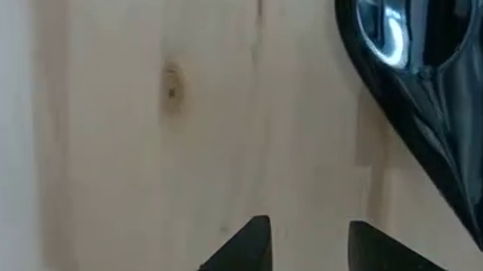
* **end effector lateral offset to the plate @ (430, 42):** 3 cm right
